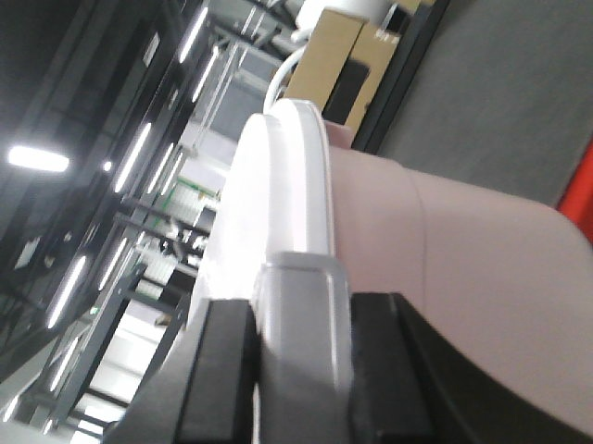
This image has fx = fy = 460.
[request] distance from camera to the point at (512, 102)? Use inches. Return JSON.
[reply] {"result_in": 25}
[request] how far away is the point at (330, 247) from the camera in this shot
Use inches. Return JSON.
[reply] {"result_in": 5}
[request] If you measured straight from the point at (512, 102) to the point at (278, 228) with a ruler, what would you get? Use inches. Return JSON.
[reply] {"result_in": 24}
